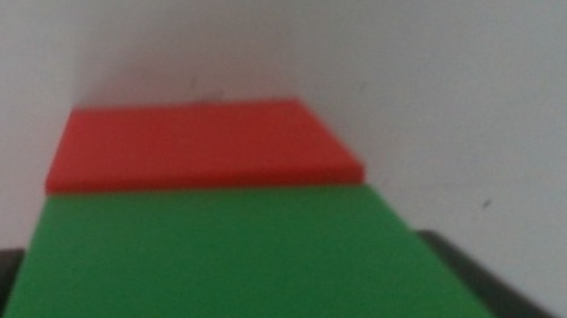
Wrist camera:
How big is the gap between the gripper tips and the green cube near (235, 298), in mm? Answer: 30
